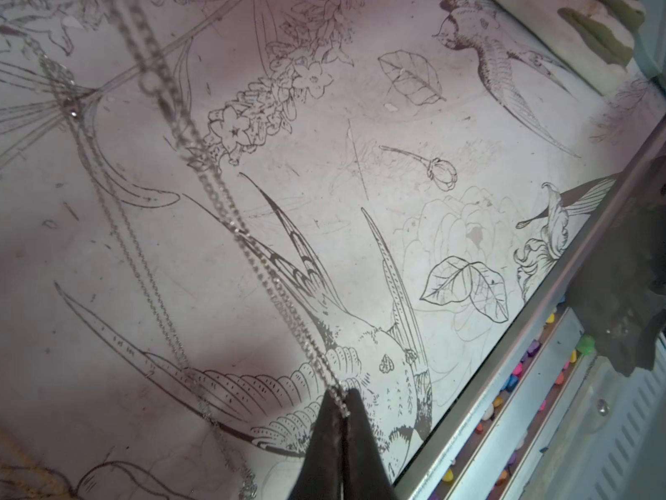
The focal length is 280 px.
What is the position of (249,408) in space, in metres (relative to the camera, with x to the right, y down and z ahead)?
(-0.036, 0.064, 0.123)

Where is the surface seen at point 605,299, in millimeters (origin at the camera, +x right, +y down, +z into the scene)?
(194, 33, 192)

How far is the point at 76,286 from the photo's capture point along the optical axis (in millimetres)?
110

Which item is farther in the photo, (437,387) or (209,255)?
(437,387)

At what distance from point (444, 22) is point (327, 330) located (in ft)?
0.675

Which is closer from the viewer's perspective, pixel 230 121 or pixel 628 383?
pixel 230 121

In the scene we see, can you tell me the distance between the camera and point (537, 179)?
0.198 meters

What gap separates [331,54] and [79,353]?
174 mm

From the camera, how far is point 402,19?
17.6 centimetres

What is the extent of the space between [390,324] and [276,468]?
3.12 inches

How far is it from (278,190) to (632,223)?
10.78 inches

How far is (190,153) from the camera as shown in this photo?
12.8 cm

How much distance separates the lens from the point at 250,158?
0.136 meters

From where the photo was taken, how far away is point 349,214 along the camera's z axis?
14.9cm

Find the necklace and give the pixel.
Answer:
(234, 226)

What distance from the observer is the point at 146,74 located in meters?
0.126

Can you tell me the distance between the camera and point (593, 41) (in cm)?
22.6

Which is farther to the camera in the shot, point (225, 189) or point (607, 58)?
point (607, 58)
